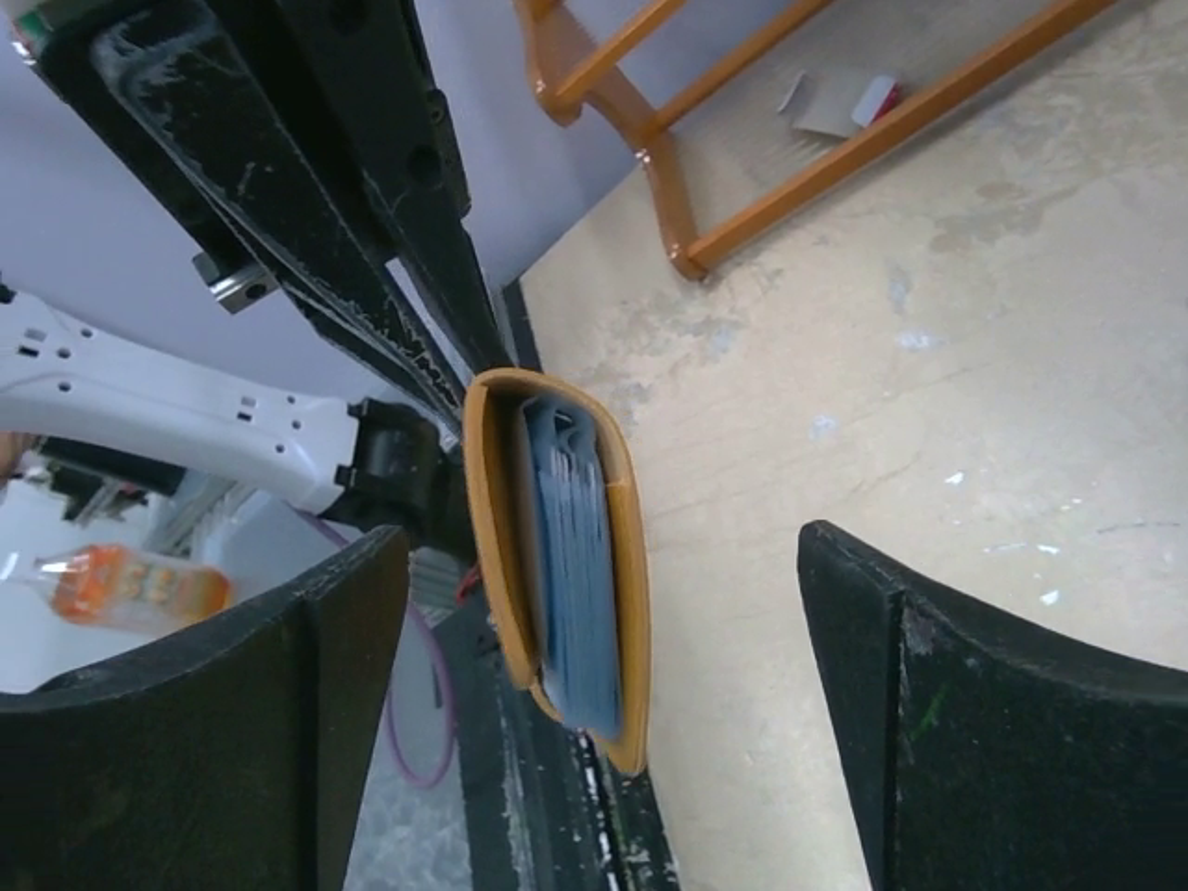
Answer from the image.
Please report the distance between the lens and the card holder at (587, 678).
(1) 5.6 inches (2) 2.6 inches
1
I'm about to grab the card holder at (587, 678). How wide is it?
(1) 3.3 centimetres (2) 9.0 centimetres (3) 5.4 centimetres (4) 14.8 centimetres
1
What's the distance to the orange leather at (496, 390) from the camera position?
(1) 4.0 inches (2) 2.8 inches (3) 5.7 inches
3
